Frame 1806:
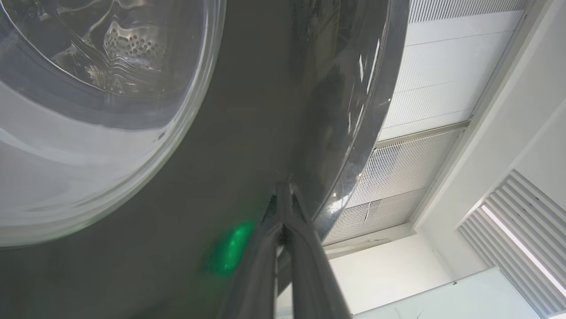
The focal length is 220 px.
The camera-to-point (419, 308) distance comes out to 44 inches.
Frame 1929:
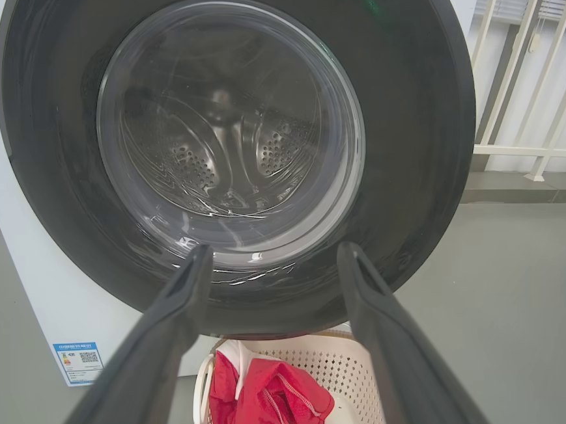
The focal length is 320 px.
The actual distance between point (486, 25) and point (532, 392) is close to 48 inches.
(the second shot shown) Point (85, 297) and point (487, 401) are 30 inches apart.
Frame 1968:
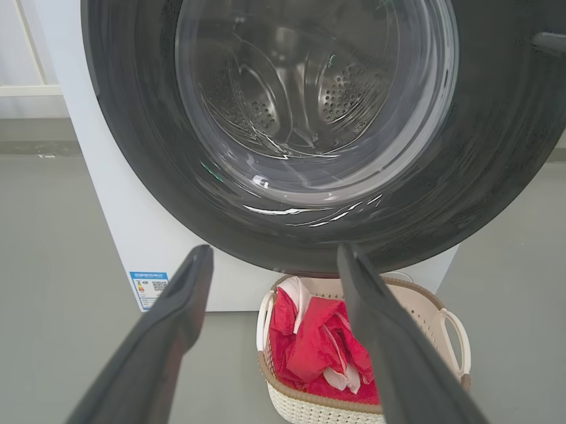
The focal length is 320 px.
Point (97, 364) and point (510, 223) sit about 47 inches from each other.
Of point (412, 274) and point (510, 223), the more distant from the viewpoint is point (510, 223).
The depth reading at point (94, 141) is 16 inches.
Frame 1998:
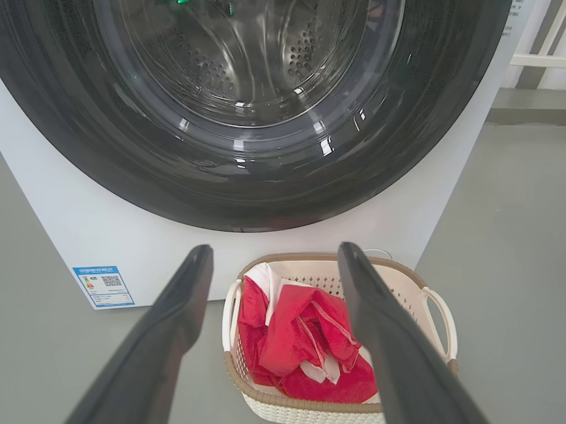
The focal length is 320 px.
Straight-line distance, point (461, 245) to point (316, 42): 26 inches.
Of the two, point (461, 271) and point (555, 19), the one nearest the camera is point (461, 271).
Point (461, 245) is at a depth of 31 inches.
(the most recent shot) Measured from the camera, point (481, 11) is 12 inches away.
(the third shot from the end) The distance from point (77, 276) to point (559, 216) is 76 inches.
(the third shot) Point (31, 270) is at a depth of 25 inches.
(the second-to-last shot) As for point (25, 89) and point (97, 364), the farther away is point (25, 89).
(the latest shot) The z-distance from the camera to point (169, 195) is 15 inches.
